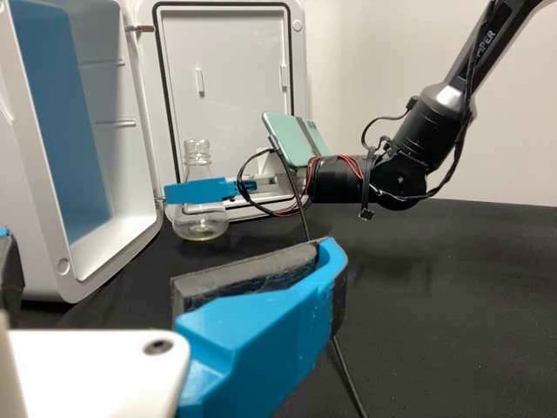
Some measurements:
Tell me the distance from the viewpoint to the surface at column 251, row 213. Report lengths in centimeters. No need to be exact.
Roughly 69 cm
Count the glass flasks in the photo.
There is one glass flask.
Between the open door at column 221, row 77 and the surface at column 469, row 378, which is at greater depth?
The open door at column 221, row 77
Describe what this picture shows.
A black robot arm with a blue-fingered gripper reaches toward a clear glass flask beside an open white cabinet on a black-covered table, with another blue gripper finger in the foreground.
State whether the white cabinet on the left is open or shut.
The white cabinet is open.
